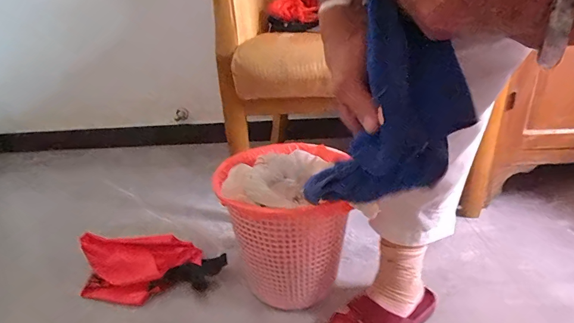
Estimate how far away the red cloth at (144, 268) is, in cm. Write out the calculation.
Edge pixels: (84, 255), (227, 258)
Real span: about 29.0 cm
Apparent span = sqrt((227 - 84)^2 + (258 - 255)^2) = 143 px
Focal length: about 360 px
Depth = focal length * real span / apparent span = 360 * 29.0 / 143 = 73.0 cm
